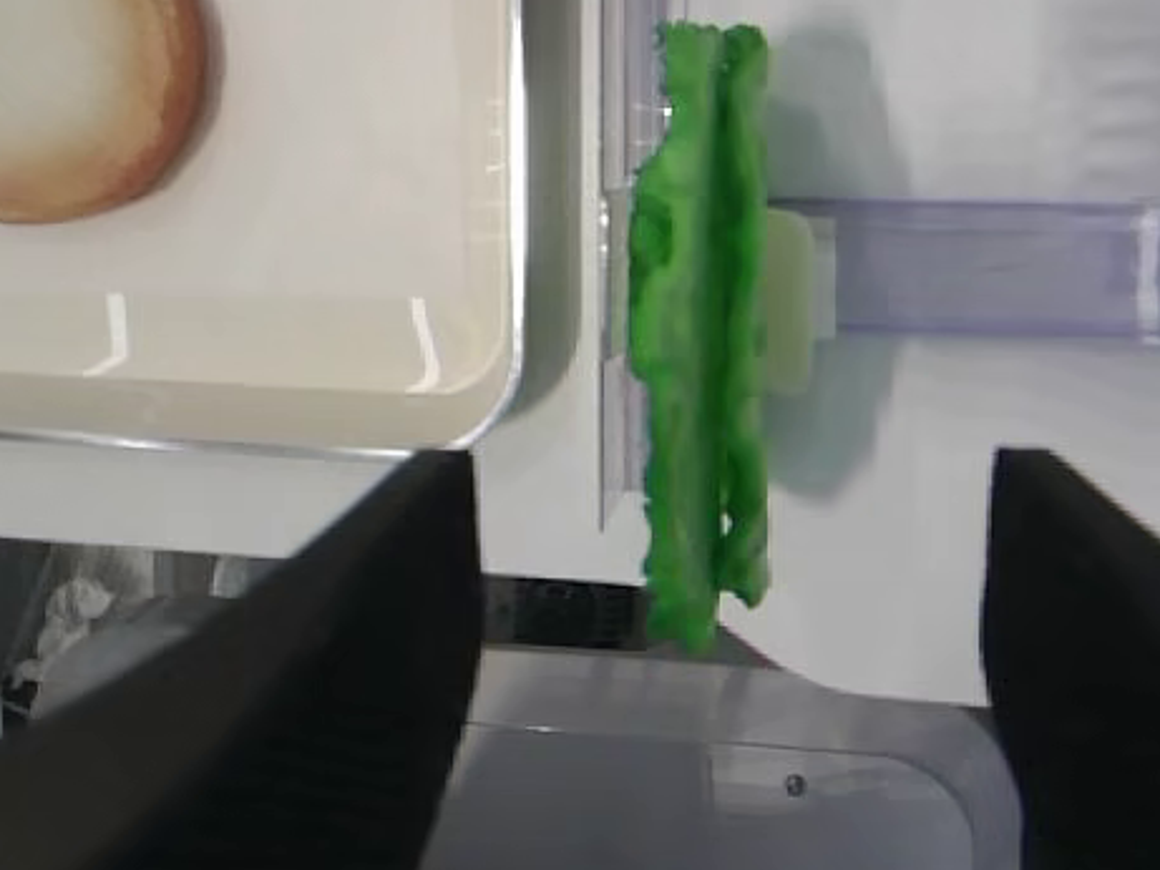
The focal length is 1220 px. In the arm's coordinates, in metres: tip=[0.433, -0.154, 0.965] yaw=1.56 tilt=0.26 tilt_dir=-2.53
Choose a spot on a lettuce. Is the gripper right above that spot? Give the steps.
Lettuce: pixel (700, 320)
Where the gripper would land: (830, 288)
Offset right in the picture ≈ -0.016 m
Offset up in the picture ≈ 0.006 m, after correcting for the viewing angle (in raw pixels, the point is below the landing spot)
Picture right, in the arm's axes = (cos(yaw), sin(yaw)) = (cos(1.56), sin(1.56)) = (0.011, 1.000)
Picture up, in the arm's axes = (-sin(yaw), cos(yaw)) = (-1.000, 0.011)
Move = offset right × picture right + offset up × picture up = -0.016 × (0.011, 1.000) + 0.006 × (-1.000, 0.011) = (-0.006, -0.016) m
Goal = tip + move = (0.433, -0.154) + (-0.006, -0.016) = (0.427, -0.170) m
Distance to move = √((-0.006)² + (-0.016)²) = 0.017 m
Lined up (within 0.02 m)? 0.017 < 0.02, so yes
